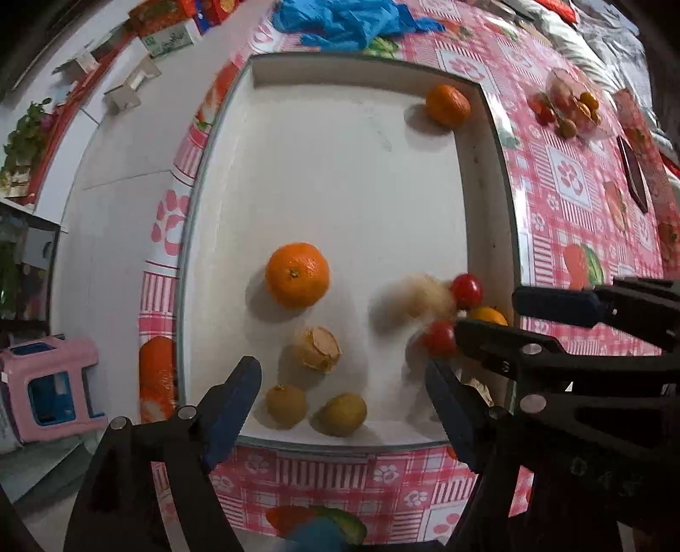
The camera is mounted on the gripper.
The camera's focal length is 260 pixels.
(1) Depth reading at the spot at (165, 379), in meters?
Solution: 0.138 metres
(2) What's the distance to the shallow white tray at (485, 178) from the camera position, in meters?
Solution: 0.176 metres
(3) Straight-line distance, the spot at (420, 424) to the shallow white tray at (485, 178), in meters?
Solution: 0.194 metres
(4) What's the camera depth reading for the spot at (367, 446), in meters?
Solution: 0.133 metres
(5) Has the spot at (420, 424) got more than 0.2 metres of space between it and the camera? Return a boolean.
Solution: False
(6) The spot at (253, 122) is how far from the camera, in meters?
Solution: 0.175 metres
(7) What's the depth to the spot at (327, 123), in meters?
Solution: 0.178 metres
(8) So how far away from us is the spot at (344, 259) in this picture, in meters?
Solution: 0.169 metres
